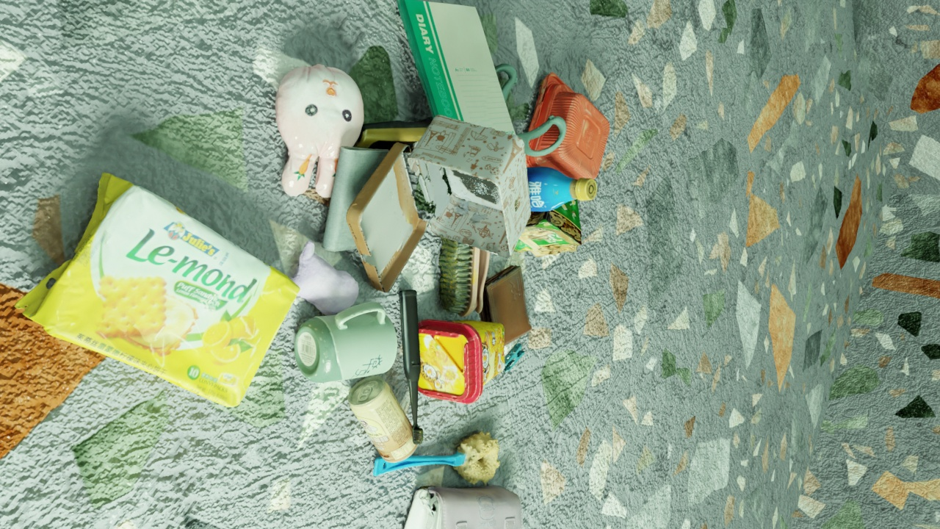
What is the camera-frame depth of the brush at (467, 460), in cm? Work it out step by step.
Edges: (375, 458), (498, 457)
Real size across the line of sight ~ 18.8 cm
Size in the image = sqrt((498 - 375)**2 + (458 - 457)**2) = 123 px
Focal length ~ 670 px
Distance = focal length * real size / size in the image = 670 * 18.8 / 123 = 102.4 cm
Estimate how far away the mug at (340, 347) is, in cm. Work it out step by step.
Edges: (294, 342), (397, 342)
Real size across the line of sight ~ 12.8 cm
Size in the image = 397 - 294 = 103 px
Distance = focal length * real size / size in the image = 670 * 12.8 / 103 = 83.3 cm
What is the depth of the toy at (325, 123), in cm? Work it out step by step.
Edges: (322, 64), (322, 197)
Real size across the line of sight ~ 16.1 cm
Size in the image = 197 - 64 = 133 px
Distance = focal length * real size / size in the image = 670 * 16.1 / 133 = 81.1 cm
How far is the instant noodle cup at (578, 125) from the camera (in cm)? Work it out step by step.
Edges: (554, 73), (529, 167)
Real size across the line of sight ~ 16.6 cm
Size in the image = sqrt((554 - 529)**2 + (167 - 73)**2) = 97 px
Distance = focal length * real size / size in the image = 670 * 16.6 / 97 = 114.7 cm
